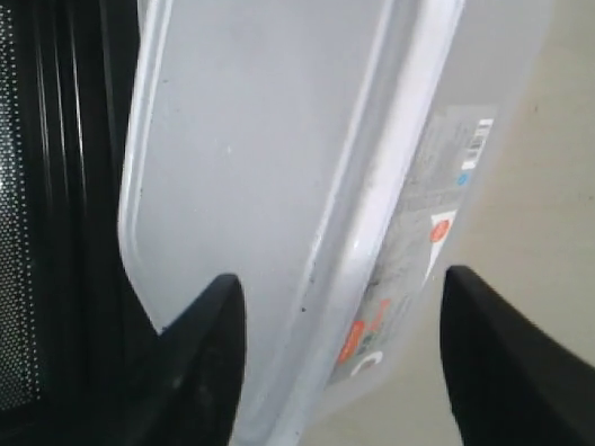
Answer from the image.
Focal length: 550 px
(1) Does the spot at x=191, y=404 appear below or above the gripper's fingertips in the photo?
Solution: below
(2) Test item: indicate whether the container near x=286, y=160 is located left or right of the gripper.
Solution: left
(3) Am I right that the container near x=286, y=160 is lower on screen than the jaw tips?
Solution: no
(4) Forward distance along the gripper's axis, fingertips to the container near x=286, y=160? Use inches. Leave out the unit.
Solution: 2.2
